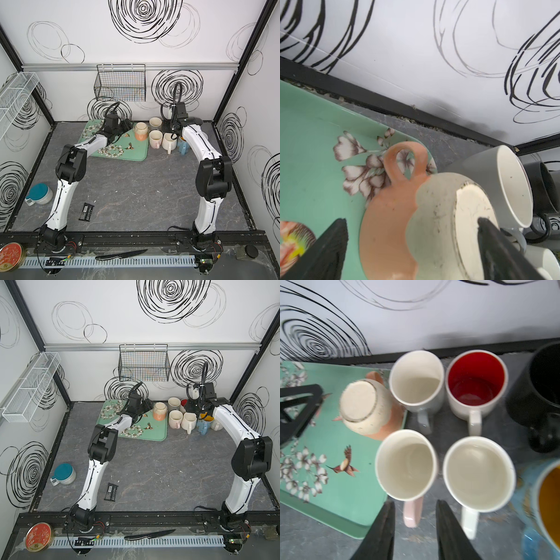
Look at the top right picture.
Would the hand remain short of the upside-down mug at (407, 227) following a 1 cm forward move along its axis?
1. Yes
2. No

1

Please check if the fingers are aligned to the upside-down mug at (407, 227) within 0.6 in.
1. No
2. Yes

1

